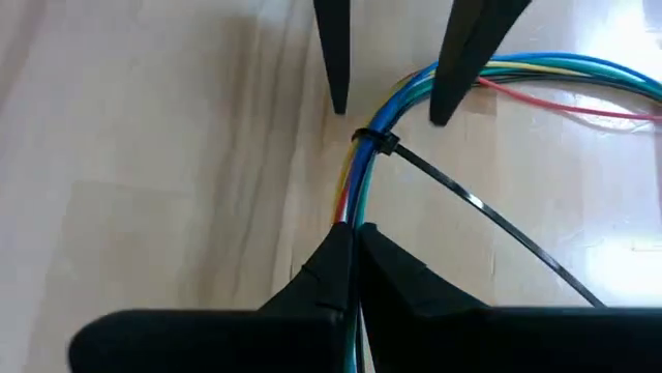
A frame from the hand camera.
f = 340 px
the spot at x=28, y=125 distance to camera	0.141 m
the spot at x=39, y=216 z-depth	0.135 m
the spot at x=1, y=267 distance to camera	0.130 m
3D distance between the spot at x=201, y=142 and the spot at x=291, y=34	0.068 m
spatial distance the spot at x=238, y=290 to the spot at x=39, y=216	0.086 m
